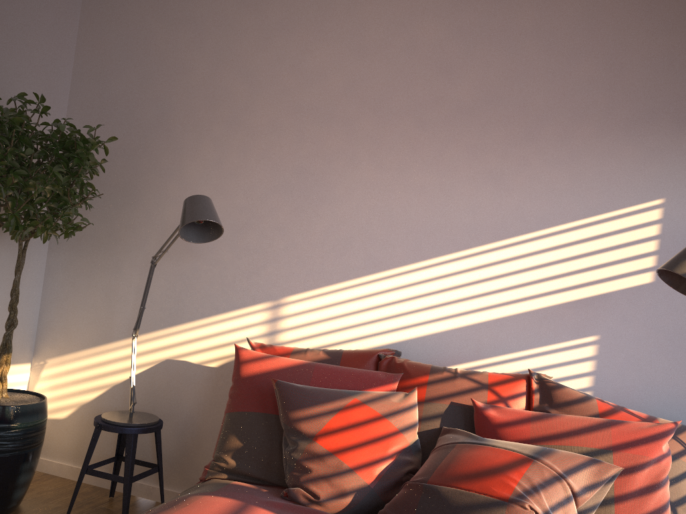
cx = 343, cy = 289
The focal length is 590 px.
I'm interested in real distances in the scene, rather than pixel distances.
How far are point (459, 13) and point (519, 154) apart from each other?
2.55 ft

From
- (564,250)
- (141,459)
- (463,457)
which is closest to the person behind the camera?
(463,457)

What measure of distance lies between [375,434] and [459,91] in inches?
68.3

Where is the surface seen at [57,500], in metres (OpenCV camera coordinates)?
(-1.49, 1.10, 3.09)

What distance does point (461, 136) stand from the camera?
9.52ft

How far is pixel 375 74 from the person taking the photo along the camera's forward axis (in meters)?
3.04

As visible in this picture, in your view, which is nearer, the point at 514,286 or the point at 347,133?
the point at 514,286

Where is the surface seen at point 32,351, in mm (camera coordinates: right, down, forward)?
(-1849, 370, 3532)

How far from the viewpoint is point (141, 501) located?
3.22m

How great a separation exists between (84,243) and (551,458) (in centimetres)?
281

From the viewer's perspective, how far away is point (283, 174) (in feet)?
10.3

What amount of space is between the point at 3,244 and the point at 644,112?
10.9 feet

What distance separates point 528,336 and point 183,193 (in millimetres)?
1990

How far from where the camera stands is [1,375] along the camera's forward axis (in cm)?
289

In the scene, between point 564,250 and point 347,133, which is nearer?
point 564,250

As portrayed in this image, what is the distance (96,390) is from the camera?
3.41 metres

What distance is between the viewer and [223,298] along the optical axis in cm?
321

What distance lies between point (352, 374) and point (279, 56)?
5.87 ft

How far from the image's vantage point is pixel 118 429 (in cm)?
285

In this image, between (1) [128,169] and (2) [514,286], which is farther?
(1) [128,169]

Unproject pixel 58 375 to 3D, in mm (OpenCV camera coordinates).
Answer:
(-1670, 503, 3484)

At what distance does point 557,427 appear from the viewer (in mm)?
2189

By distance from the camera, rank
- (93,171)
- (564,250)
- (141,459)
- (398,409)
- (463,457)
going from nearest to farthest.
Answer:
(463,457) → (398,409) → (564,250) → (93,171) → (141,459)
